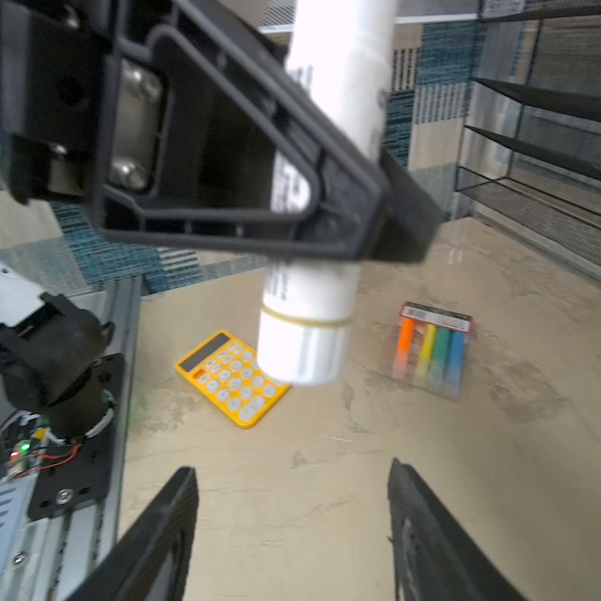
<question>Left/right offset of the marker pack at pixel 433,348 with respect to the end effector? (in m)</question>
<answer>Measured sideways from the fingers, the position of the marker pack at pixel 433,348 is 0.180 meters to the right.</answer>
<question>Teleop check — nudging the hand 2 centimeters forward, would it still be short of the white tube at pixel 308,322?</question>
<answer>no</answer>
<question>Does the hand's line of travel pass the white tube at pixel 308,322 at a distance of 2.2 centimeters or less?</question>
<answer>no</answer>
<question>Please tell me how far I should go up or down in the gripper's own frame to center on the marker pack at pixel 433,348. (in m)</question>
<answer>The gripper's vertical error to the marker pack at pixel 433,348, expressed in its own frame, is 0.162 meters down.</answer>
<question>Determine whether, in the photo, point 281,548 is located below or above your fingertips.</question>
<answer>Point 281,548 appears below the fingertips in the photo.</answer>
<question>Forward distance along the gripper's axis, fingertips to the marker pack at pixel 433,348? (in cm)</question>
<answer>Along the gripper's pointing direction, the marker pack at pixel 433,348 lies ahead of the fingertips by 29.3 centimeters.</answer>
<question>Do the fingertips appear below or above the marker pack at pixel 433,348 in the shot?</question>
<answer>In the shot, the fingertips are below the marker pack at pixel 433,348.</answer>
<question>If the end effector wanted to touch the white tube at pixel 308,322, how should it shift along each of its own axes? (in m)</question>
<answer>In gripper coordinates, the offset from the fingertips to the white tube at pixel 308,322 is 0.004 meters to the right, 0.046 meters up and 0.009 meters forward.</answer>
